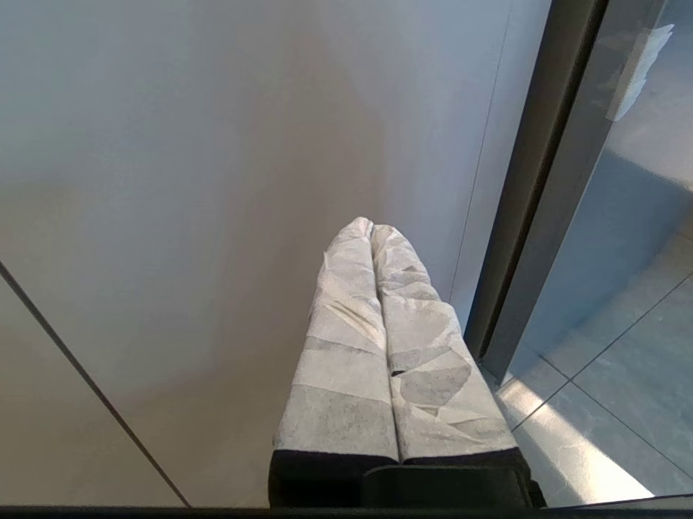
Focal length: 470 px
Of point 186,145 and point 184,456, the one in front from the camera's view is point 186,145.
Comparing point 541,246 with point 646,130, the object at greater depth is point 541,246.
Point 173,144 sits 30 centimetres from the camera.
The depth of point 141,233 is 32 centimetres.
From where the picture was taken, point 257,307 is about 44 centimetres away.
